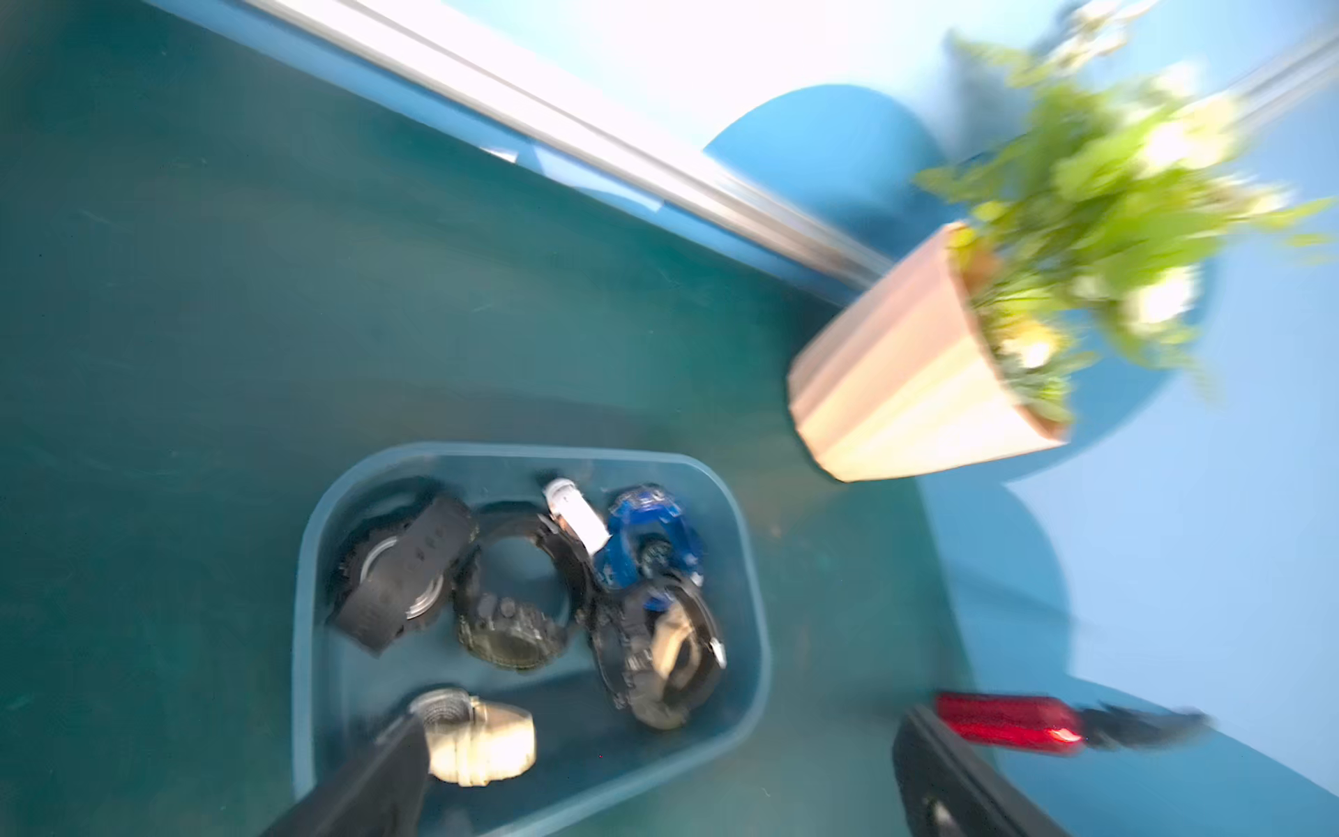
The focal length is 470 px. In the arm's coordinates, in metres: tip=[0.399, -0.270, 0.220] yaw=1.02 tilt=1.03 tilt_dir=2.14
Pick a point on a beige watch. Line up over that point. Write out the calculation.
Beige watch: at (482, 741)
Spot straight below the gripper: (439, 677)
Error right in the image ~ 0.010 m
Error up in the image ~ -0.022 m
Image right, in the arm's axes = (cos(yaw), sin(yaw)) = (cos(1.02), sin(1.02)) = (0.523, 0.852)
Image up, in the arm's axes = (-sin(yaw), cos(yaw)) = (-0.852, 0.523)
Move = error right * image right + error up * image up = 0.010 * (0.523, 0.852) + (-0.022) * (-0.852, 0.523) = (0.024, -0.003) m
Target = tip + move = (0.399, -0.270) + (0.024, -0.003) = (0.423, -0.273) m
Distance to move = sqrt(0.024**2 + (-0.003)**2) = 0.024 m
Lined up to begin with (within 0.02 m)? 0.024 >= 0.02, so no
